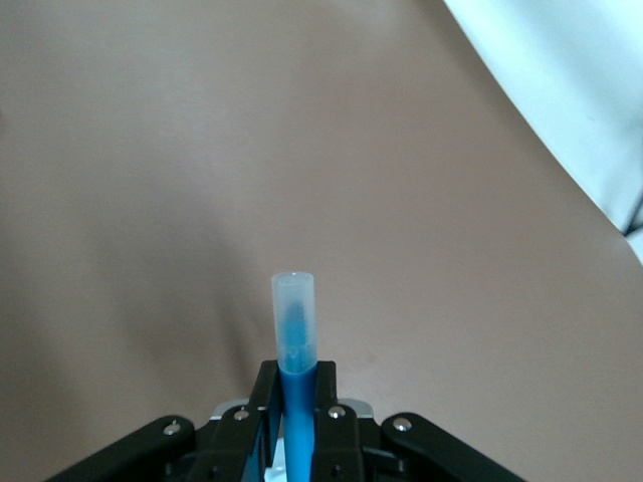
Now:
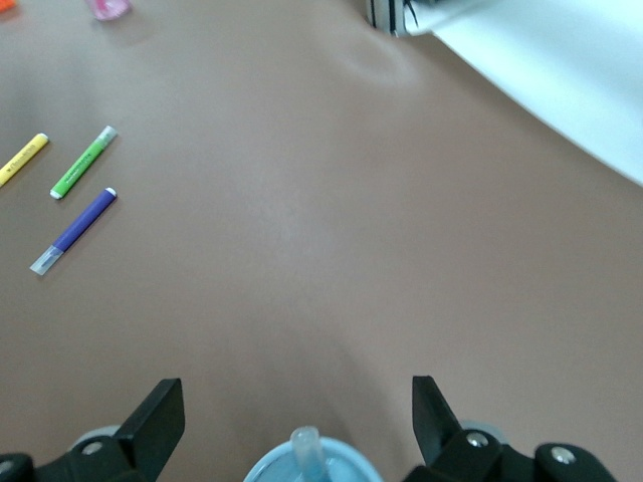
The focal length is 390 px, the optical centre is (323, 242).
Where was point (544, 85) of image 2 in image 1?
[519, 59]
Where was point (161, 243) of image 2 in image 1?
[76, 188]
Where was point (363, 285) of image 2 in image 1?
[323, 266]
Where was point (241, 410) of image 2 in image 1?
[193, 394]
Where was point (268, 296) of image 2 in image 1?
[219, 270]
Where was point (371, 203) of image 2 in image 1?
[335, 170]
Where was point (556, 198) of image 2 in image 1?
[512, 192]
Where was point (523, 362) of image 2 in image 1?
[464, 353]
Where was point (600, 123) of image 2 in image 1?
[561, 116]
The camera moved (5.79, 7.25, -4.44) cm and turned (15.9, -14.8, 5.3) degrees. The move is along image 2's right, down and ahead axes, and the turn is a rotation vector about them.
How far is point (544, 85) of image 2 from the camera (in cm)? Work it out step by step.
Same point in image 1: (519, 59)
Lens distortion: small
Corrected for the turn = (519, 59) rotated by (-15.9, 14.8, -5.3) degrees = (622, 137)
Shift in x = 622 - 544 = 78 px
Pixels from centre = 622 - 323 = 299 px
Depth = (focal length · move right - pixels from centre · move ahead) / shift = (390 · 5.79 - 299 · (-4.44)) / 78 = (2258.1 - (-1327.56)) / 78 = 3585.66 / 78 = 46.0 cm
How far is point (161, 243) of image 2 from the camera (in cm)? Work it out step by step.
Same point in image 1: (76, 188)
Lens distortion: small
Corrected for the turn = (76, 188) rotated by (-15.9, 14.8, -5.3) degrees = (200, 314)
Shift in y = 314 - 243 = 71 px
Pixels from centre = 314 - 242 = 72 px
Depth = (focal length · move down - pixels from centre · move ahead) / shift = (390 · 7.25 - 72 · (-4.44)) / 71 = (2827.5 - (-319.68)) / 71 = 3147.18 / 71 = 44.3 cm
